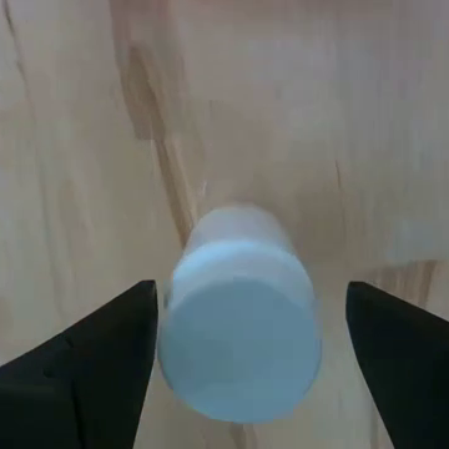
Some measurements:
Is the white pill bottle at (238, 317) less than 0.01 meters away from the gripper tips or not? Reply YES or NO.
NO

